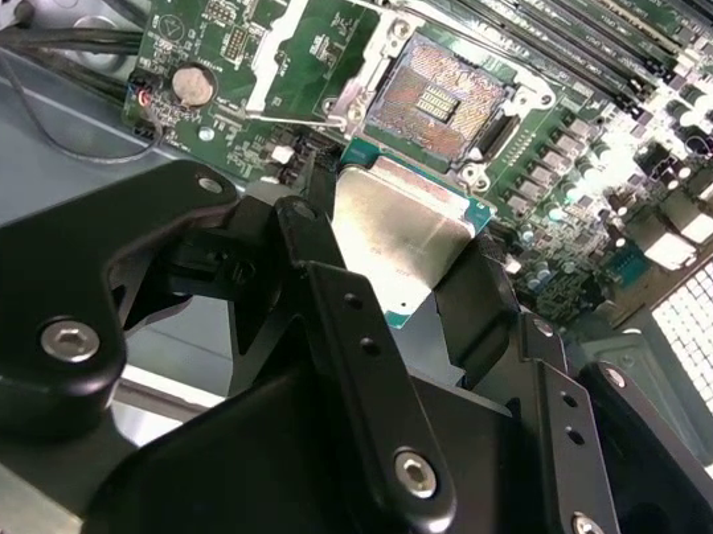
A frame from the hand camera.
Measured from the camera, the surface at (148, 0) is 254 mm away.
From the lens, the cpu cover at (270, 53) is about 205 mm away.
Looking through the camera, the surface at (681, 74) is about 243 mm away.
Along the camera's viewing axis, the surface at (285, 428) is 72 mm out.
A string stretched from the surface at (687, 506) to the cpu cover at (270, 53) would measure 193 mm.
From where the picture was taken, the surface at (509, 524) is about 75 mm away.
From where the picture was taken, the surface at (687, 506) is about 91 mm away.
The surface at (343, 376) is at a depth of 74 mm.
